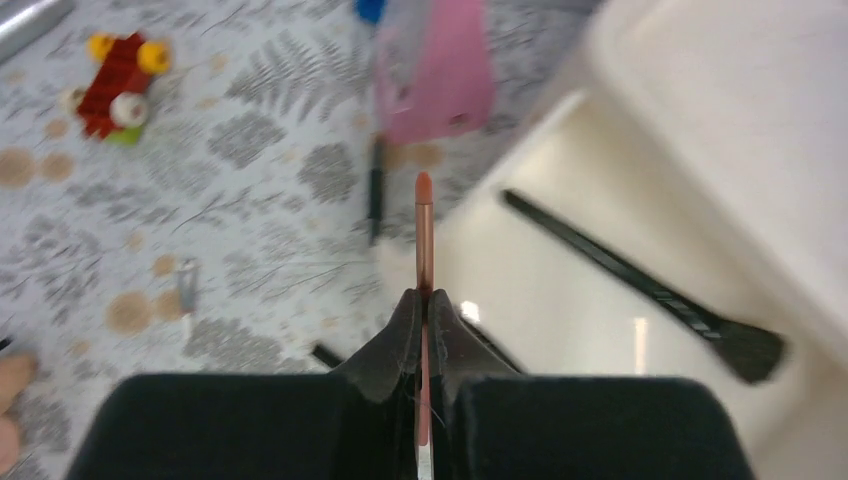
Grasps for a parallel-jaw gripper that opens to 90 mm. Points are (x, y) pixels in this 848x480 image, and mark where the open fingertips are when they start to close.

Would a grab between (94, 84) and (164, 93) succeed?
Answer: Yes

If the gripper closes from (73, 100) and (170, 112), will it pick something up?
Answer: Yes

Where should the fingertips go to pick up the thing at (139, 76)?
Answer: [[96, 68], [173, 79]]

